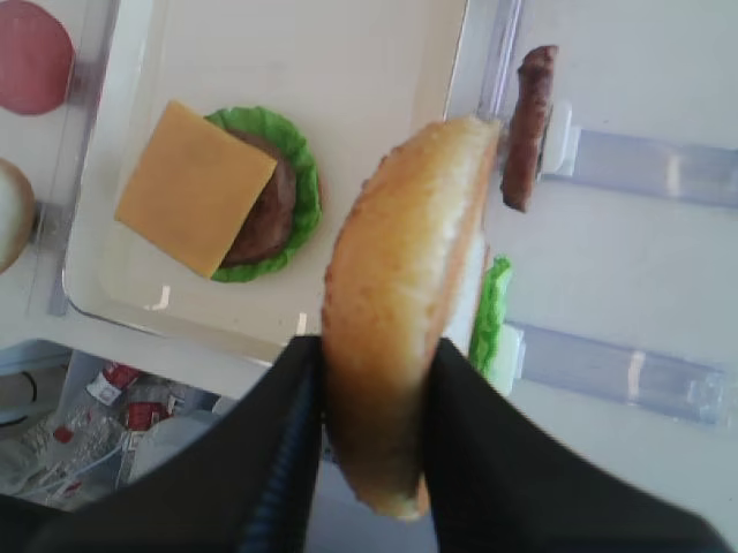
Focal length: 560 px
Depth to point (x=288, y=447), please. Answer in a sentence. The distance from the camera to point (x=288, y=447) is 8.2cm.
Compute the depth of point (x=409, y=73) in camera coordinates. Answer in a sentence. The z-distance from the camera to point (x=409, y=73) is 37.4cm.
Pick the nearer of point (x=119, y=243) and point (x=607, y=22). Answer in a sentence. Of point (x=119, y=243) and point (x=607, y=22), the shallower in depth is point (x=607, y=22).
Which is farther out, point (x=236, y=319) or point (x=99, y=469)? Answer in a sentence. In this photo, of point (x=236, y=319) and point (x=99, y=469), the more distant one is point (x=99, y=469).
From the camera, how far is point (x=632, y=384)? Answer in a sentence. The camera depth at point (x=632, y=384) is 33.5cm.
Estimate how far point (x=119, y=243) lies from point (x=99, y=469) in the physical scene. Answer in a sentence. As the crow flies, point (x=99, y=469) to point (x=119, y=243) is 90.5cm.
